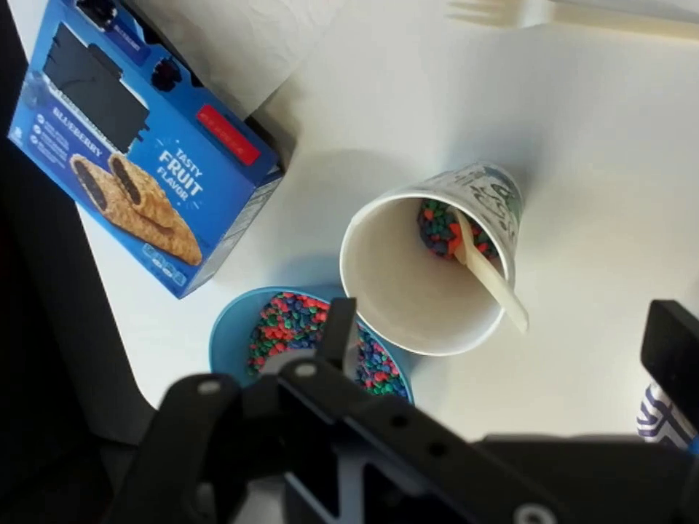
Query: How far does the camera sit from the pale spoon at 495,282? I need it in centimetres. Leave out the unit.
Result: 24.8
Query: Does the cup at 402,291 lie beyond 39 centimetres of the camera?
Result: no
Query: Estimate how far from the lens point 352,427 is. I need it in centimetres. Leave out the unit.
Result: 9.0
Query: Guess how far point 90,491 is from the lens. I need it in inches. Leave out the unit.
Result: 49.2
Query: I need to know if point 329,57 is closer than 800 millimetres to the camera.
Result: yes
